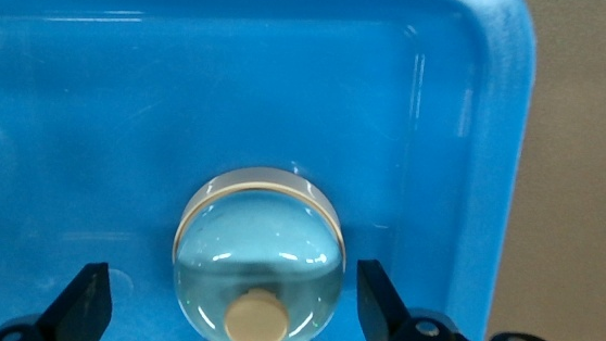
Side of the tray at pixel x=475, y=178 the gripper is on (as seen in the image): left
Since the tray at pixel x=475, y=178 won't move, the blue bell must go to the right in the image to meet it.
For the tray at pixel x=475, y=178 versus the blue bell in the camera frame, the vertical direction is up.
